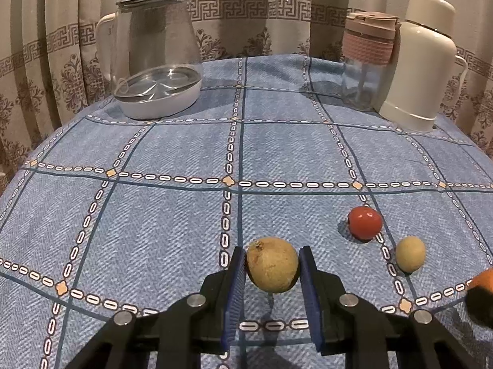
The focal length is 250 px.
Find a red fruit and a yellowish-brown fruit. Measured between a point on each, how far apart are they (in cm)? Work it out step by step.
Red fruit: at (365, 222), depth ≈ 18.0 cm
Yellowish-brown fruit: at (271, 258), depth ≈ 10.9 cm
Difference in the image plane ≈ 7.2 cm
Depth difference = 18.0 − 10.9 = 7.1 cm
Straight-line distance = √(difference in the image plane² + depth difference²) = √(7.2² + 7.1²) = 10.1 cm
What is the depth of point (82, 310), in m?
0.12
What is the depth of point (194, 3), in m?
0.37
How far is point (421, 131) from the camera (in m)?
0.37
